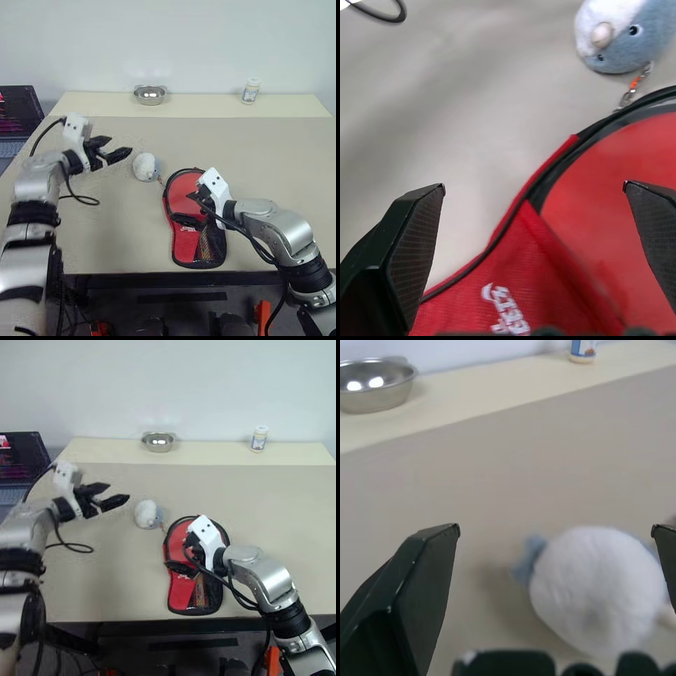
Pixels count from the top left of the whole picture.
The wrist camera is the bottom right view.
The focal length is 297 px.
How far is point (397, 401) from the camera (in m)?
0.442
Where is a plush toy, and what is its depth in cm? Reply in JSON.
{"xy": [600, 585], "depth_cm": 15.2}
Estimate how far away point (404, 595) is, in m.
0.062
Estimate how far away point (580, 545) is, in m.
0.169
